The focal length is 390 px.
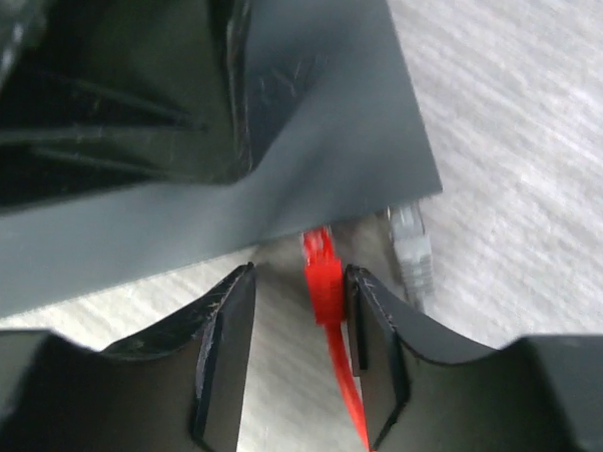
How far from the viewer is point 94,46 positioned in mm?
65

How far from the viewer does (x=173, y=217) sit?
133mm

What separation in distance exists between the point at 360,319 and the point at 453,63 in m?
0.10

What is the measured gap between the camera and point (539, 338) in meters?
0.03

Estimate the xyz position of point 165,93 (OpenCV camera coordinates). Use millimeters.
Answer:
(-28, -27, 80)

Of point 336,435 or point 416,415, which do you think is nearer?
point 416,415

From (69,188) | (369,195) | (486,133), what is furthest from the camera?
(486,133)

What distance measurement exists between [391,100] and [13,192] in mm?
105

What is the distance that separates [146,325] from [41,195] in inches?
3.54

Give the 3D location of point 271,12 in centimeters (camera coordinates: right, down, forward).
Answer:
(-1.0, -7.1, 13.0)

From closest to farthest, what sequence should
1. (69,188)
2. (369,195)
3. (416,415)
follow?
(416,415) < (69,188) < (369,195)

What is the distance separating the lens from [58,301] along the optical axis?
0.14m

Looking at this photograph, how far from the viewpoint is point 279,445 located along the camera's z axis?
152mm

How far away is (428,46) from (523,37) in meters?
0.04

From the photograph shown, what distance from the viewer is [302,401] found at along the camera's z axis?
15.2cm

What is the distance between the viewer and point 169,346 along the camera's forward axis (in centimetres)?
7.3

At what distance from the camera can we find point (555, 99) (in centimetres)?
14.8

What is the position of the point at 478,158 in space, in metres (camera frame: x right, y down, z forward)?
(0.068, -0.026, 0.150)

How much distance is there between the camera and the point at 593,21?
148 mm

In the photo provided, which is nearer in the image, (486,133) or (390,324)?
(390,324)

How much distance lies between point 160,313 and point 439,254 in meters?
0.11

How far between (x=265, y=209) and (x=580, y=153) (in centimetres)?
12.2

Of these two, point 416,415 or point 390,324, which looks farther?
point 390,324
